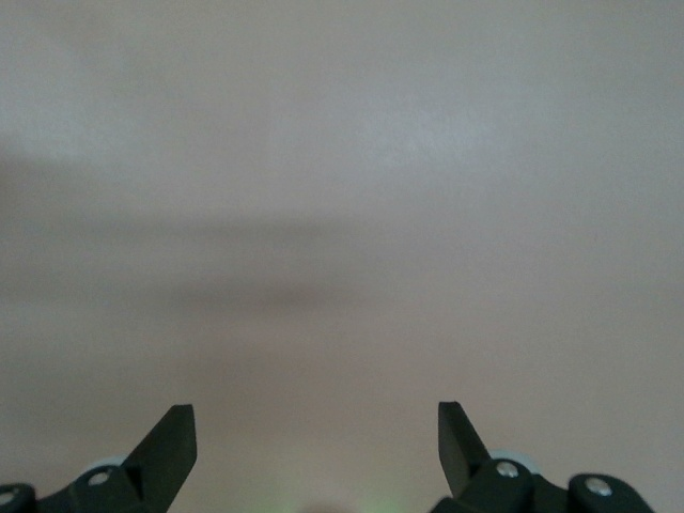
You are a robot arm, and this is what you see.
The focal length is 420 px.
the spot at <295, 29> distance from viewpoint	543 mm
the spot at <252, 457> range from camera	671 mm
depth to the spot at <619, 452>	650 mm
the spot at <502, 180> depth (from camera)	572 mm
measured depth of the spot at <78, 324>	640 mm
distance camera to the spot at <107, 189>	596 mm
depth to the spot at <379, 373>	637 mm
